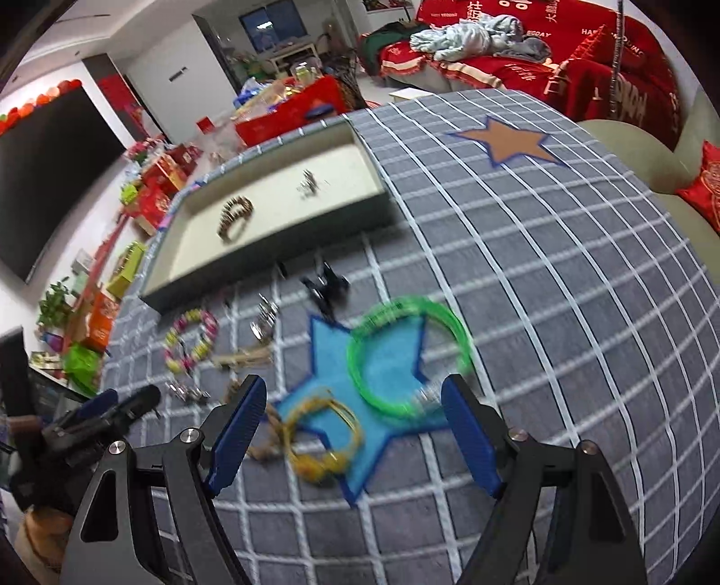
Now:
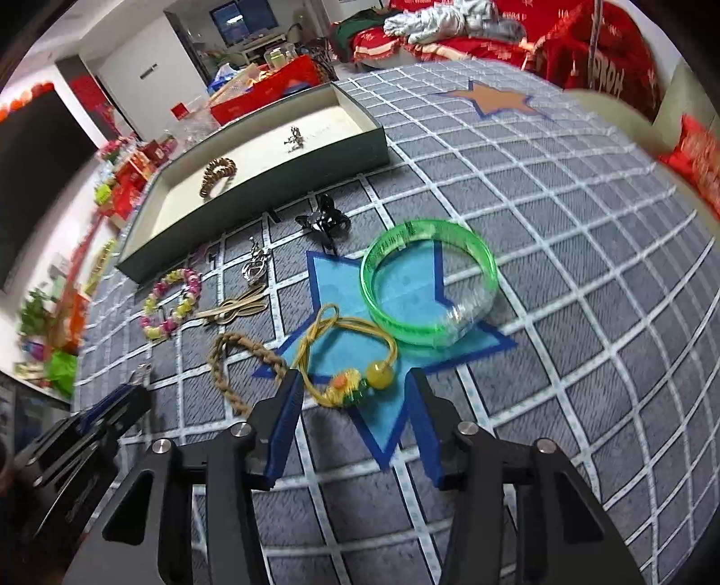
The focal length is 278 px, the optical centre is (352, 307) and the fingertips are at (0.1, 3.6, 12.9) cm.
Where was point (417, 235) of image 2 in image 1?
[406, 311]
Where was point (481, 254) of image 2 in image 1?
[460, 335]
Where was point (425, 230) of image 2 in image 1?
[412, 308]
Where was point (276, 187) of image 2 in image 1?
[285, 243]
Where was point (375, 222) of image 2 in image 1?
[371, 289]
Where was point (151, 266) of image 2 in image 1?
[172, 300]
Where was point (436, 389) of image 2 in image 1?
[400, 452]
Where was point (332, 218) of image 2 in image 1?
[332, 284]
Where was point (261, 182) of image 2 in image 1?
[271, 240]
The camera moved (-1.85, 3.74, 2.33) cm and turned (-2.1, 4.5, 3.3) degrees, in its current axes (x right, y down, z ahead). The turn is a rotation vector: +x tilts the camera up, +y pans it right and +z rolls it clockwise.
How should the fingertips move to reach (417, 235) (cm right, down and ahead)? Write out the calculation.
In image 1: (406, 311)
Lens distortion: small
Without the rotation = (406, 311) rotated by (2.1, -4.5, -3.3) degrees = (384, 298)
Disparity in y = 298 - 235 = 63 px
Pixels from centre = 298 - 307 = -9 px
Depth = (focal length * move down - pixels from centre * move ahead) / disparity = (278 * 3.74 - (-9) * 2.33) / 63 = (1039.72 - (-20.97)) / 63 = 1060.69 / 63 = 16.8 cm
Right of the camera ~ 4.1 cm
Down from the camera ~ -4.6 cm
From the fingertips = (right, down, depth) - fingertips = (4.1, -4.6, 16.8) - (0.1, 3.6, 12.9) = (4.0, -8.2, 3.9) cm
If I closed now, would that point be between the fingertips? no
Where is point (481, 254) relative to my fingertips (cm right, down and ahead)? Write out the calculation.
In image 1: (460, 335)
Lens distortion: too large to triangulate
Depth ~ 14.0 cm
Right of the camera ~ 7.2 cm
Down from the camera ~ -3.0 cm
From the fingertips = (right, down, depth) - fingertips = (7.2, -3.0, 14.0) - (0.1, 3.6, 12.9) = (7.1, -6.6, 1.1) cm
If I closed now, would that point be between the fingertips? no
